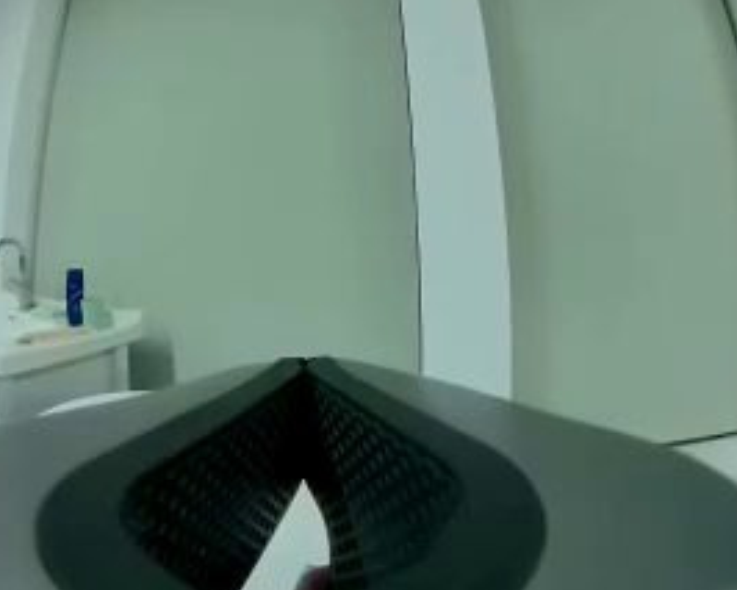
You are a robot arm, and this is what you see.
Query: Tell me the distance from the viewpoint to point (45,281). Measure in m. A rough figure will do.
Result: The camera is 1.43 m from point (45,281).
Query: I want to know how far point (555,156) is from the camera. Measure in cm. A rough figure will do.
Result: About 102 cm.
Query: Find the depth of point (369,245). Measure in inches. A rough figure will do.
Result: Roughly 46 in from the viewpoint.
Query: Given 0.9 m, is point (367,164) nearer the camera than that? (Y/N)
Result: N
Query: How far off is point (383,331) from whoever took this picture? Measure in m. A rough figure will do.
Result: It's about 1.20 m away.
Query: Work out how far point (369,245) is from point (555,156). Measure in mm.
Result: It's about 551 mm.
